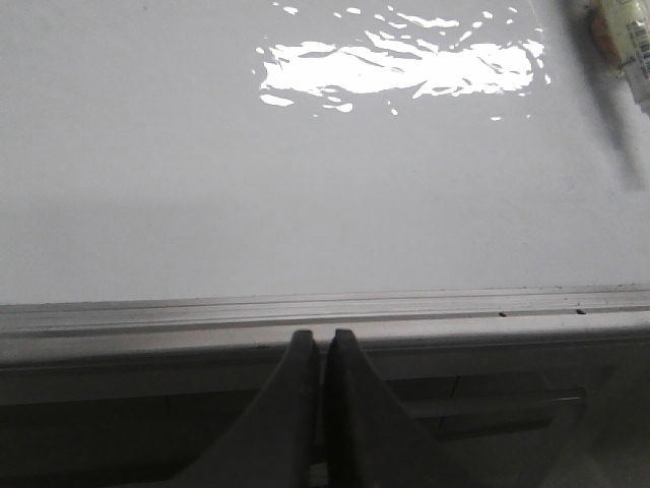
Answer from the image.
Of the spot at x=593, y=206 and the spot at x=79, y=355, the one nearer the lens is the spot at x=79, y=355.
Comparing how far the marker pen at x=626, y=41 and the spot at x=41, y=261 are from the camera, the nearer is the spot at x=41, y=261.
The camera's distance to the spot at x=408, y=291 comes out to 8 inches.
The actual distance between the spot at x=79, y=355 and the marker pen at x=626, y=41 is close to 10 inches.
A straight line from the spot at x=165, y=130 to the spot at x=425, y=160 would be 4 inches long.
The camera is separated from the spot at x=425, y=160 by 8 inches.
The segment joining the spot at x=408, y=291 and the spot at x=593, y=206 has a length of 3 inches.
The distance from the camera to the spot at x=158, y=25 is 8 inches.
